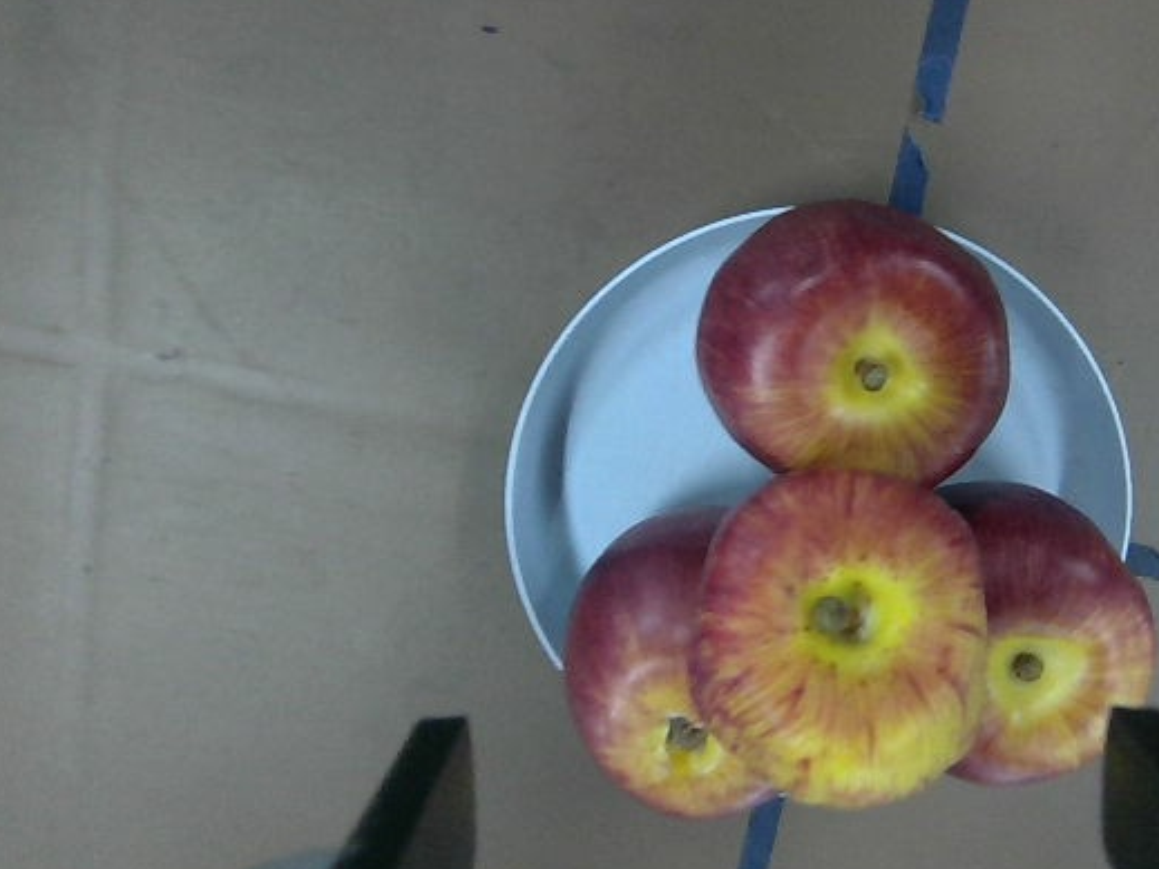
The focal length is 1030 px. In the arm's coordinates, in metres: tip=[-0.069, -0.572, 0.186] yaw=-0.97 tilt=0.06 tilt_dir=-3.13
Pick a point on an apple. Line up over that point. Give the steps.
Apple: at (851, 333)
Going straight down, the gripper lands at: (778, 657)
Error right in the image ~ 0.019 m
Error up in the image ~ 0.054 m
Image right, in the arm's axes = (cos(yaw), sin(yaw)) = (cos(-0.97), sin(-0.97)) = (0.565, -0.825)
Image up, in the arm's axes = (-sin(yaw), cos(yaw)) = (0.825, 0.565)
Move = error right * image right + error up * image up = 0.019 * (0.565, -0.825) + 0.054 * (0.825, 0.565) = (0.055, 0.015) m
New position = tip + move = (-0.069, -0.572) + (0.055, 0.015) = (-0.014, -0.557) m
Length of the move = sqrt(0.055**2 + 0.015**2) = 0.057 m
Lined up already (within 0.02 m)? 0.057 >= 0.02, so no
